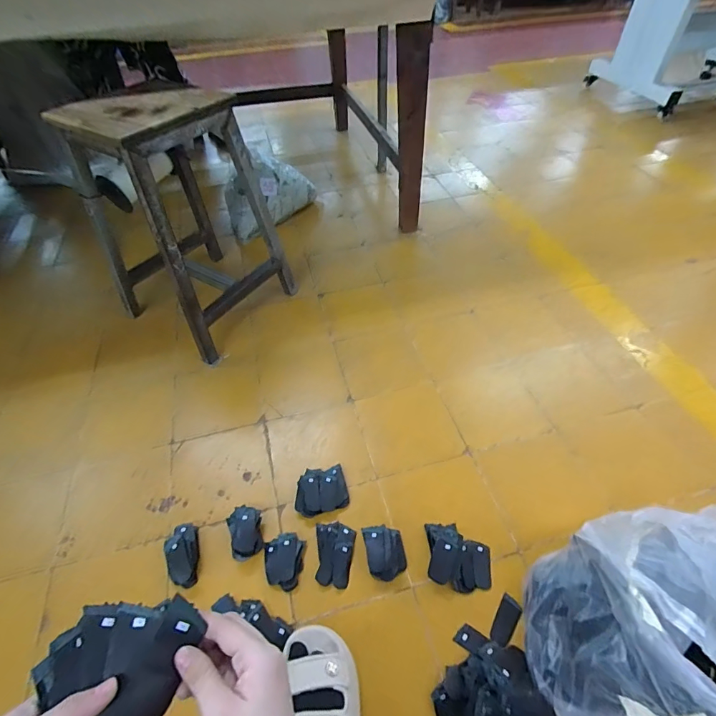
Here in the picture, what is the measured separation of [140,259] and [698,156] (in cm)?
232.5

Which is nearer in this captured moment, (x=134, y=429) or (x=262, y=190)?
(x=134, y=429)

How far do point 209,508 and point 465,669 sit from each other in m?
0.500

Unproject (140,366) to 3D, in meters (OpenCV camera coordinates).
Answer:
(-0.532, 0.020, 1.011)

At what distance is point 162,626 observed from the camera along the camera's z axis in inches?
12.02

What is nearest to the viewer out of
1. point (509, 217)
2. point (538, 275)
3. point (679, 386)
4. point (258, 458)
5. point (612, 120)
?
point (258, 458)

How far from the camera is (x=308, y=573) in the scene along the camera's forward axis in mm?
695

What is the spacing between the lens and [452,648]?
0.627 m

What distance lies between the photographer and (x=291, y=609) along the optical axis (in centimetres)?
66.6

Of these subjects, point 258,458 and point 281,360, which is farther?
point 281,360

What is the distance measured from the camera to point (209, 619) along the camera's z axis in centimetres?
31.1

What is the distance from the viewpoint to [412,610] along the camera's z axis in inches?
26.31

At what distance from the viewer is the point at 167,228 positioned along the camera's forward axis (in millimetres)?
781

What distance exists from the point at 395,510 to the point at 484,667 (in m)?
0.266

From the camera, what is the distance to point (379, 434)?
34.75 inches

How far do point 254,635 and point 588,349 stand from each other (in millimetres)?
977

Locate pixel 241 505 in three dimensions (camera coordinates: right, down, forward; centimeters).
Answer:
(-22.1, 28.0, 78.5)

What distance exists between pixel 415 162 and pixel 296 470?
89.6 centimetres

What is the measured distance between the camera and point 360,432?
88.9 cm

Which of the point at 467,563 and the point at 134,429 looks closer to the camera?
the point at 467,563

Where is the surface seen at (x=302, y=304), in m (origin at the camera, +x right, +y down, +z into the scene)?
(-0.148, -0.143, 1.105)

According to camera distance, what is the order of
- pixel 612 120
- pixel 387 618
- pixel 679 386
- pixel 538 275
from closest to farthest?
pixel 387 618
pixel 679 386
pixel 538 275
pixel 612 120

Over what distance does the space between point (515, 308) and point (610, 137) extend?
1.444 m
